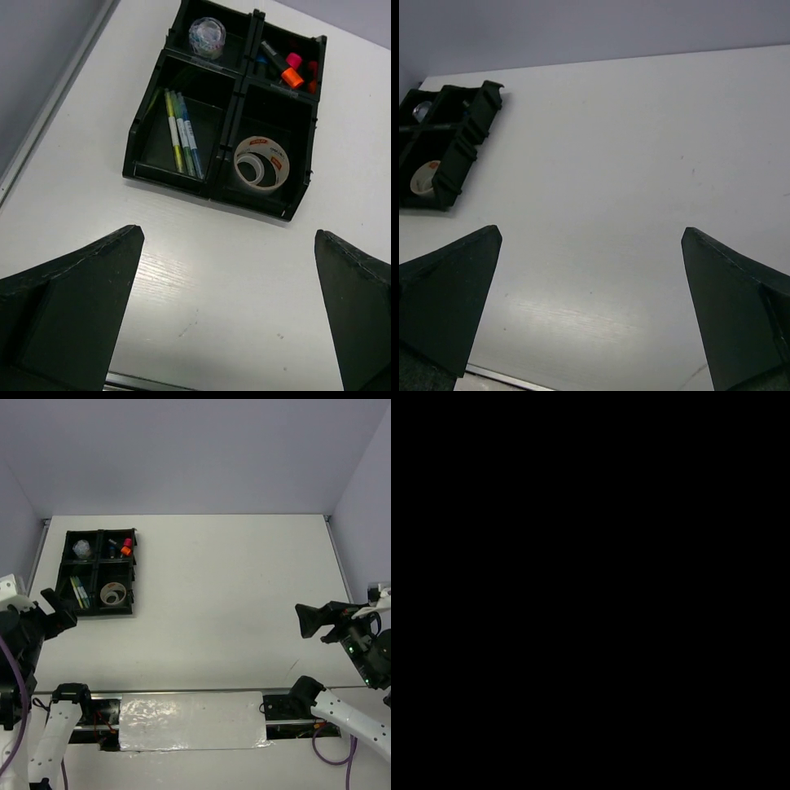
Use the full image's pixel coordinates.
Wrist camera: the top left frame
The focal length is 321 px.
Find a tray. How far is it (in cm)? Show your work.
Location: (174, 177)
Opposite edges: (149, 81), (316, 127)
Apparent size = √((316 - 149)² + (127 - 81)²) = 173 px
Real size ≈ 23.9 cm
Distance from the camera = focal length × real size / apparent size = 321 × 23.9 / 173 = 44.3 cm
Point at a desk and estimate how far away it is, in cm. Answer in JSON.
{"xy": [223, 317], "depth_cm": 42.1}
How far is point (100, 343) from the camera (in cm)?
10.8
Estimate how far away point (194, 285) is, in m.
0.425
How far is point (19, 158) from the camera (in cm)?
42.7
